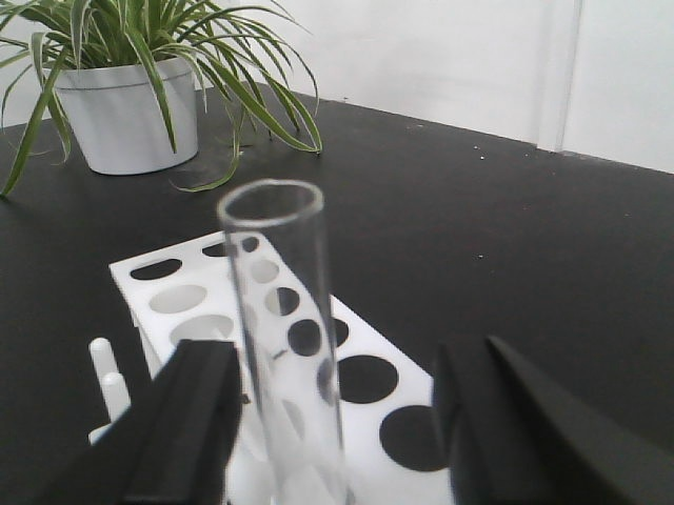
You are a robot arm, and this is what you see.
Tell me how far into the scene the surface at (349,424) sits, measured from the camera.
6.0 inches
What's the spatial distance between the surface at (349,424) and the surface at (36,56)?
19.8 inches
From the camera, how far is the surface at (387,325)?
13.7 inches
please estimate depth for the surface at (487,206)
19.9 inches
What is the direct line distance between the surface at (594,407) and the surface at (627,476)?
9.5 inches
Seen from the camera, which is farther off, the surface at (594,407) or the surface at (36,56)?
the surface at (36,56)
